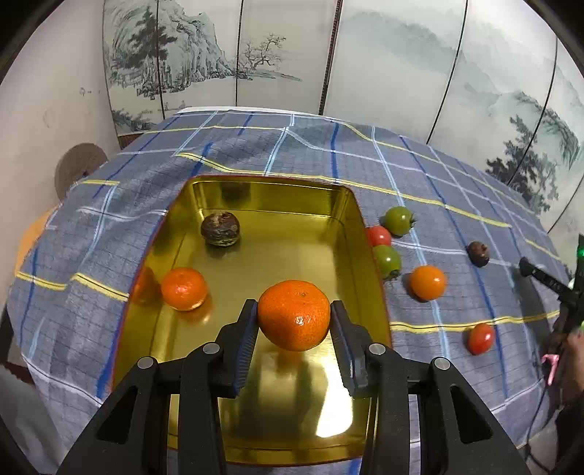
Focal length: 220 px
**Question:** How does the smaller mandarin compare with the gold tin @ (255, 190) in distance from the camera? Answer farther or closer.
**Answer:** Closer.

**Question:** Would moving the smaller mandarin left or right bring it to the horizontal centre of the image?
**Answer:** Right.

**Question:** Is the measured width of the dark brown fruit @ (220, 228) below 60 mm?
**Answer:** Yes.

**Question:** To get to the gold tin @ (255, 190), what vertical direction in the photo does the smaller mandarin need to move in?
**Answer:** Up.

**Question:** where is the gold tin @ (255, 190) relative to the dark brown fruit @ (220, 228) in camera left/right, up/down, forward/back terms?
**Answer:** Right by 28 mm, up by 43 mm, forward by 29 mm.

